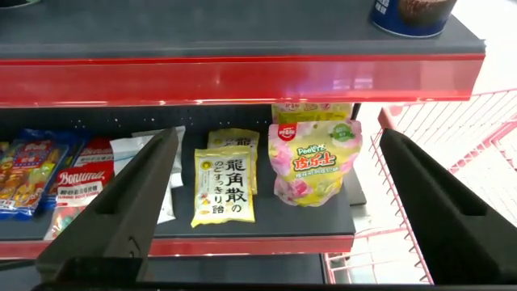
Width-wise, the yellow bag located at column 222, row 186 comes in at 12.2 centimetres.
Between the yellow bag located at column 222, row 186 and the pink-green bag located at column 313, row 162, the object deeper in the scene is the yellow bag.
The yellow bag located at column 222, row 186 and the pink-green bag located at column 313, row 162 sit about 20.8 centimetres from each other.
